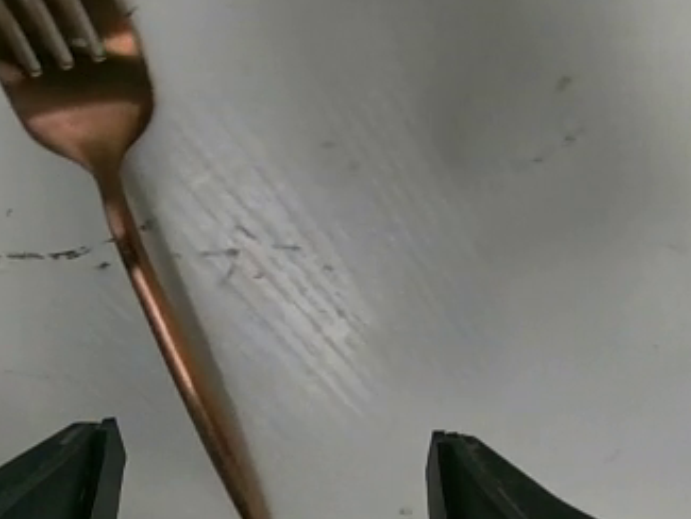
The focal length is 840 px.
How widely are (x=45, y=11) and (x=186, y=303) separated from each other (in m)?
0.068

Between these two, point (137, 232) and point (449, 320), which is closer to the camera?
point (137, 232)

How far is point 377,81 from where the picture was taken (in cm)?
15.8

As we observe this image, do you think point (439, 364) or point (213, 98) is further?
point (439, 364)

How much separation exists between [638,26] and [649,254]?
0.170 ft

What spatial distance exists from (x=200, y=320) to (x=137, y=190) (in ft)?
0.116

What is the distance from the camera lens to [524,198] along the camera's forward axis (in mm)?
175

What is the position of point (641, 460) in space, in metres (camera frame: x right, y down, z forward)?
(0.080, 0.055, 0.226)

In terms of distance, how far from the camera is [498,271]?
0.185 meters

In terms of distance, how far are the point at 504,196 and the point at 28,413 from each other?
0.414ft

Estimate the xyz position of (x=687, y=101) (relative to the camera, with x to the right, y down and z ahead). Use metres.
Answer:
(0.064, -0.029, 0.164)

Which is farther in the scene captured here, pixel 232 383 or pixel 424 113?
pixel 232 383

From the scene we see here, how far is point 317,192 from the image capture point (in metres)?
0.171

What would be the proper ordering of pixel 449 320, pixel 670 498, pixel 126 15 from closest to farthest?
pixel 126 15 < pixel 449 320 < pixel 670 498

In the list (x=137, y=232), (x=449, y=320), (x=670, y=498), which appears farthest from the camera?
(x=670, y=498)

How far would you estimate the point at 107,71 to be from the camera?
0.499 ft

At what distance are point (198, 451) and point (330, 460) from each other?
35mm

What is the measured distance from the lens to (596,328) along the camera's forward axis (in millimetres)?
197

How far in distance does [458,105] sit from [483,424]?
9.0 cm

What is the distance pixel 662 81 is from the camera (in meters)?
0.162

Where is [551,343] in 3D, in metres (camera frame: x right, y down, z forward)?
(0.049, 0.020, 0.199)

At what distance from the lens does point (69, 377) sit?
0.197 m

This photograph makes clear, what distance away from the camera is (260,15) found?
15.0 centimetres
